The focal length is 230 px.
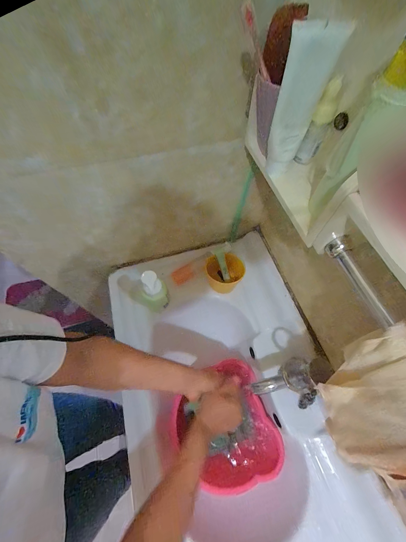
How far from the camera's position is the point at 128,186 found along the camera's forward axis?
1.515 ft

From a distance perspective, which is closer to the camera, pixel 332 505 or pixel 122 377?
pixel 122 377

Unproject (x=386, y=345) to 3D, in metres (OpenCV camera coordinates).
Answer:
(0.188, 0.077, 0.232)

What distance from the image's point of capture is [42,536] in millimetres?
251

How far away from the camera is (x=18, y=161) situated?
370 millimetres

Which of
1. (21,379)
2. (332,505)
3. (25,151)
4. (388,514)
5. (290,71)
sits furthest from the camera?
(332,505)

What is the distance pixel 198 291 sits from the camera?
649 millimetres

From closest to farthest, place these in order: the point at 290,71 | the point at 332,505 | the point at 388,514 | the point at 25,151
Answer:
the point at 290,71 < the point at 25,151 < the point at 388,514 < the point at 332,505

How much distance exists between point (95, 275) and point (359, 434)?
2.212 ft

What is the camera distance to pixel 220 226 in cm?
63.1

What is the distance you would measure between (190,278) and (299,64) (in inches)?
19.39

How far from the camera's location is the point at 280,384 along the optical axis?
1.456 ft

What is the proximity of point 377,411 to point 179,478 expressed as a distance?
0.31m

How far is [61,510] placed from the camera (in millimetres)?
298

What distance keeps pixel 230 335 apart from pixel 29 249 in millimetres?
543

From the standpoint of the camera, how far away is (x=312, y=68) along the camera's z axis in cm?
24.1

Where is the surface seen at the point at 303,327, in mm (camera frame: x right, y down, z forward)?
(244, 137, 552)

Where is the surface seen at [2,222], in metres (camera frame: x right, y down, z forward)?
(-0.400, -0.097, 0.450)

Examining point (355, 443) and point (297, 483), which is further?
point (297, 483)

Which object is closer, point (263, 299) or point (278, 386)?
point (278, 386)

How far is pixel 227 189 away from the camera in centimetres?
52.2

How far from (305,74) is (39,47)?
271 millimetres

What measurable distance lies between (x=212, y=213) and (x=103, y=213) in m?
0.26
